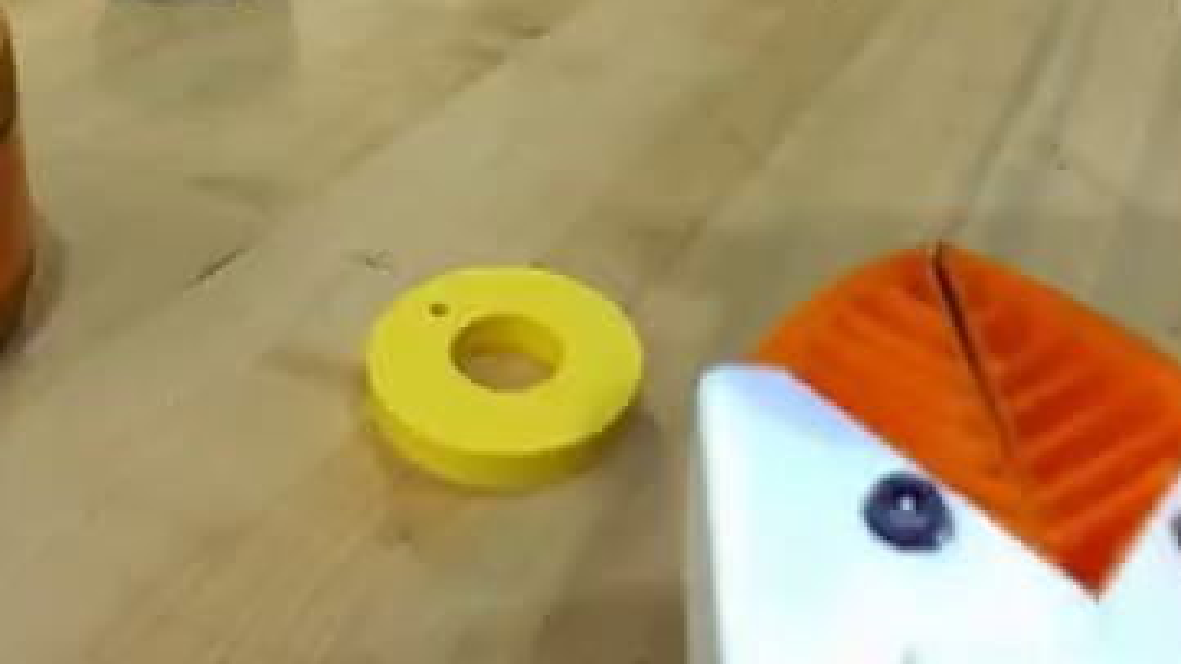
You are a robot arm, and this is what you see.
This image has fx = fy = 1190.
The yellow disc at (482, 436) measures 8.6 cm across.
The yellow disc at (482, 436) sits 35.8 cm from the camera.
